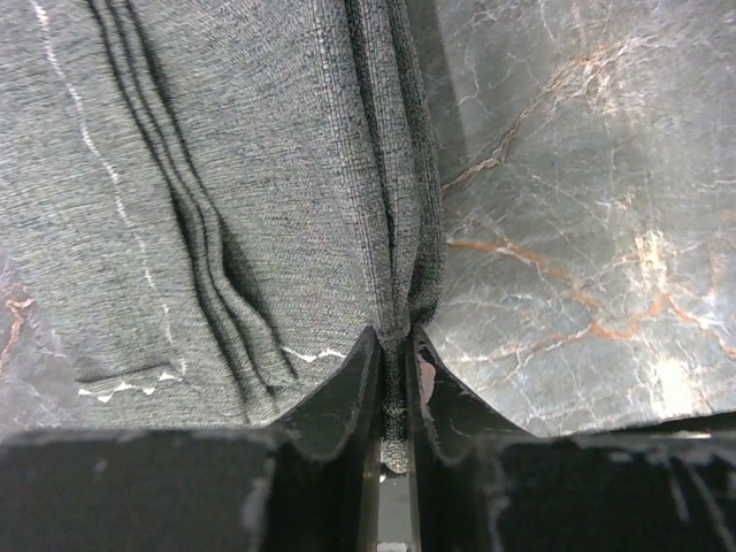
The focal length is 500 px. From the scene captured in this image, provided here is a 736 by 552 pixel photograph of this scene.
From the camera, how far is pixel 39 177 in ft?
0.57

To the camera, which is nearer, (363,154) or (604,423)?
(363,154)

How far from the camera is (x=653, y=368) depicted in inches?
6.26

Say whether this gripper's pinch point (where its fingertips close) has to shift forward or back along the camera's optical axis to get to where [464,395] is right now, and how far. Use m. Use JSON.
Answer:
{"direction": "back", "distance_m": 0.057}

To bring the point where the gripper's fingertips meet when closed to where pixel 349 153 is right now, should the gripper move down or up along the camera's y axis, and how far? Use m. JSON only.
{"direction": "up", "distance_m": 0.052}

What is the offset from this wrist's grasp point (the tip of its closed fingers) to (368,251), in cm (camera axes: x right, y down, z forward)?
(-0.7, -2.6, -1.1)

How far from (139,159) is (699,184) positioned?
168 millimetres

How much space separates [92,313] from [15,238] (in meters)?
0.04

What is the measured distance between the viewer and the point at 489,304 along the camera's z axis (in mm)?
163

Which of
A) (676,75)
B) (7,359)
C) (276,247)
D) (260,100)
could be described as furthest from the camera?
(7,359)

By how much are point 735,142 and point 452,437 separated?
118 millimetres

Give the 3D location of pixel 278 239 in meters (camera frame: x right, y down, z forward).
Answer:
(-0.029, -0.012, 0.168)

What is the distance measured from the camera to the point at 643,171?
5.29 inches

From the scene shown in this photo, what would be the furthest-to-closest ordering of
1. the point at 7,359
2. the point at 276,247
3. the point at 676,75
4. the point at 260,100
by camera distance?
1. the point at 7,359
2. the point at 276,247
3. the point at 260,100
4. the point at 676,75

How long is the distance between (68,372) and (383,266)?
0.17 metres

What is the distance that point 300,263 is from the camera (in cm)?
16.9

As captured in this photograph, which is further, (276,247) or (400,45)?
(276,247)

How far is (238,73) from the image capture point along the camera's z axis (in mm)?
147

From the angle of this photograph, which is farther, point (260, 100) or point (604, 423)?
point (604, 423)

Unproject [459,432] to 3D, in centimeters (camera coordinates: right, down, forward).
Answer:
(1.4, 2.3, 7.3)

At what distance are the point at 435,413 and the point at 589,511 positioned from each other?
5.4cm

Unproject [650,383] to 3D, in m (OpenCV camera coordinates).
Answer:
(0.096, 0.036, 0.162)

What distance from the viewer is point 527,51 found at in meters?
0.13

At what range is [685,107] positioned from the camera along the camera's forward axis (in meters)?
0.12

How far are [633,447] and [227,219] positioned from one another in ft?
0.51

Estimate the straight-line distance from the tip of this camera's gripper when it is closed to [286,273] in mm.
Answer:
47

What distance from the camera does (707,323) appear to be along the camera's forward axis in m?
0.15
